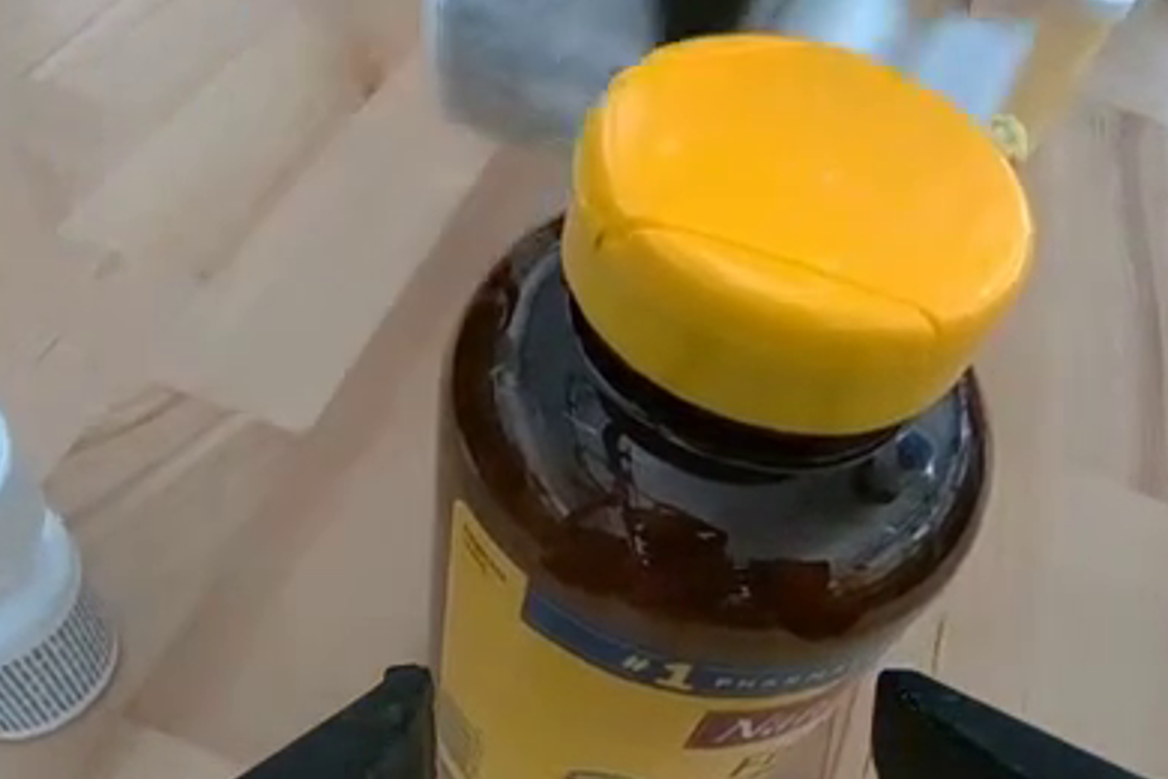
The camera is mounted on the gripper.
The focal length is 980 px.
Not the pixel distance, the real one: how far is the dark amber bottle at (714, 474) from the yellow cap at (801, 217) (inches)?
1.1 inches.
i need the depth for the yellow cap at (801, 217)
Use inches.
3.6 inches.
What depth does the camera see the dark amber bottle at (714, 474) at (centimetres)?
10.6 centimetres.
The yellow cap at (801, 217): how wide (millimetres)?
44 millimetres.
